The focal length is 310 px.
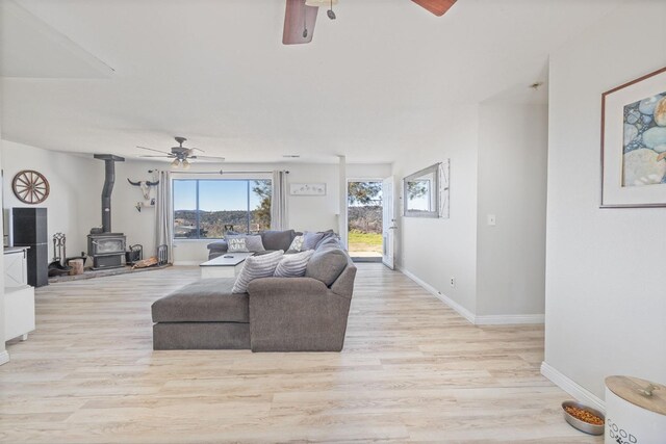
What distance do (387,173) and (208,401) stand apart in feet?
21.4

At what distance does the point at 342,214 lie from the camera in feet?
21.7

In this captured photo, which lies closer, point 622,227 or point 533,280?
point 622,227

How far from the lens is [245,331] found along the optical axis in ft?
8.89

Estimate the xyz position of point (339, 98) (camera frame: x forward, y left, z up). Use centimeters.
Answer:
(322, -7, 131)

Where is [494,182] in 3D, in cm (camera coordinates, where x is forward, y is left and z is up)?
(330, -175, 43)

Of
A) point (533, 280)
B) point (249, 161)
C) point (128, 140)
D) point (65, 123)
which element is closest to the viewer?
point (533, 280)

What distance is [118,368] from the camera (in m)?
2.39

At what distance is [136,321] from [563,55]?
4.61 metres

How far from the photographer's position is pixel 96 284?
206 inches

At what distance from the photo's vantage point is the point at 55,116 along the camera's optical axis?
12.6 ft

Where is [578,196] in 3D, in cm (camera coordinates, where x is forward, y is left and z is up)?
(200, -160, 17)

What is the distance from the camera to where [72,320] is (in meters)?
3.45

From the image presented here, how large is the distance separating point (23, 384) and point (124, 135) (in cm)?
377

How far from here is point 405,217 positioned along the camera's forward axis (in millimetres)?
6188

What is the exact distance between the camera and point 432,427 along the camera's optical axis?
175 centimetres

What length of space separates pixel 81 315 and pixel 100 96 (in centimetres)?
253

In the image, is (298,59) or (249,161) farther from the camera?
(249,161)

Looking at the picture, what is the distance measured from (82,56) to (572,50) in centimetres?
349

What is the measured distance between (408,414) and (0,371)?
3051 mm

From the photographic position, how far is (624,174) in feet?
5.50

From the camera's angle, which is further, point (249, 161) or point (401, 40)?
point (249, 161)

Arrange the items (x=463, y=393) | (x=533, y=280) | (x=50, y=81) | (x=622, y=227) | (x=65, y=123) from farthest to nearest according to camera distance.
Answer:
(x=65, y=123), (x=533, y=280), (x=50, y=81), (x=463, y=393), (x=622, y=227)
